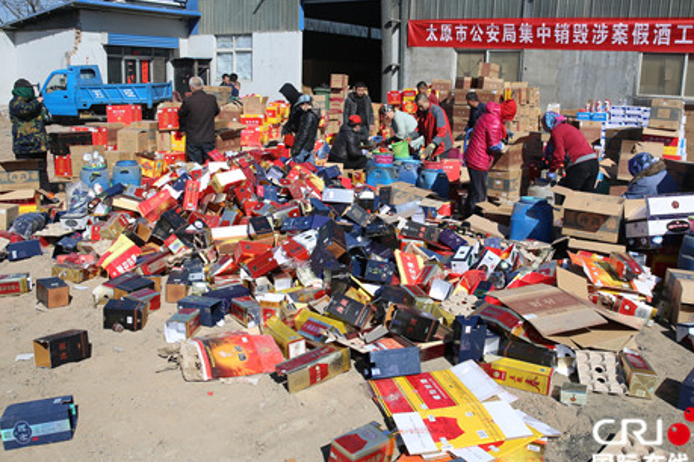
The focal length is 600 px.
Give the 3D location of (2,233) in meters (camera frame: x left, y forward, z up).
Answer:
(4.33, 7.68, -0.02)

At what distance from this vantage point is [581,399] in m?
4.27

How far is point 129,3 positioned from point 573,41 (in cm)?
1832

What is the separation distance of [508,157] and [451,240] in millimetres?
1779

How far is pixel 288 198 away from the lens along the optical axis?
822 cm

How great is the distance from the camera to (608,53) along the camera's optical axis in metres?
14.6

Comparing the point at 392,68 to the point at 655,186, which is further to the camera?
the point at 392,68

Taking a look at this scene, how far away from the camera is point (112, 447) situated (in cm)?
377

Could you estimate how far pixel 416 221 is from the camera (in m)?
7.40

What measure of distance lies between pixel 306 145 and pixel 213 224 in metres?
3.23

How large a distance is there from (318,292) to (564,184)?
4.00 metres

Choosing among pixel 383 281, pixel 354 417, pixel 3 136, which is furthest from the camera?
pixel 3 136

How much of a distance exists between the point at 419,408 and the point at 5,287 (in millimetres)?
4462

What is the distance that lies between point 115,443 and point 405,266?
10.4 feet

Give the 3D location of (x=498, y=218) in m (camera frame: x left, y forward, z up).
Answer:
(-1.96, 7.68, 0.17)

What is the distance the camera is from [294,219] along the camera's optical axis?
7.03 m

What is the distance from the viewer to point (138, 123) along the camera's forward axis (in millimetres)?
11417

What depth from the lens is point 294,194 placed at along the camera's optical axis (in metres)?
8.00

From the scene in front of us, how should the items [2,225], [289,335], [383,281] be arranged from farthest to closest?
[2,225]
[383,281]
[289,335]

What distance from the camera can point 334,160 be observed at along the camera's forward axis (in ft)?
32.9

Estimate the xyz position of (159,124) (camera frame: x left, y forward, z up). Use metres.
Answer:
(3.40, 10.89, 1.94)

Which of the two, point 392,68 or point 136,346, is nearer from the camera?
point 136,346

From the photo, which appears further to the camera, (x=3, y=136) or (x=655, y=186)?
(x=3, y=136)
